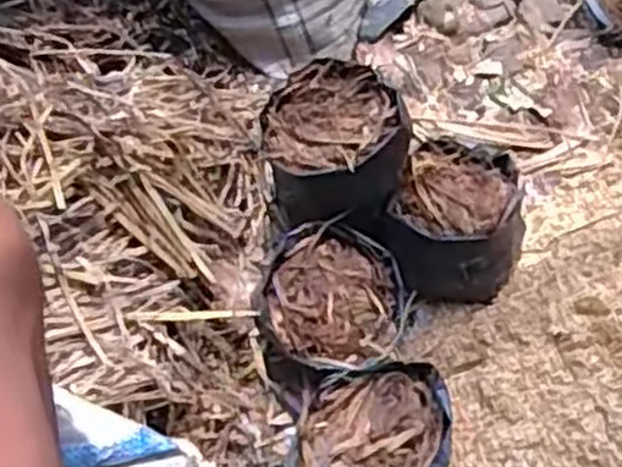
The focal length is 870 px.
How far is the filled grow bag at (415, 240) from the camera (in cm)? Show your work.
Edge pixels: (443, 140), (443, 303)
Real size: about 13.6 cm
Apparent size = 303 - 140 = 163 px
Depth = focal length * real size / apparent size = 870 * 13.6 / 163 = 72.6 cm
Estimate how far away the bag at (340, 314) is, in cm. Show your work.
Edge pixels: (259, 335), (396, 268)
Real size: about 12.3 cm
Apparent size = sqrt((396 - 259)^2 + (335 - 268)^2) = 153 px
Depth = focal length * real size / apparent size = 870 * 12.3 / 153 = 69.9 cm
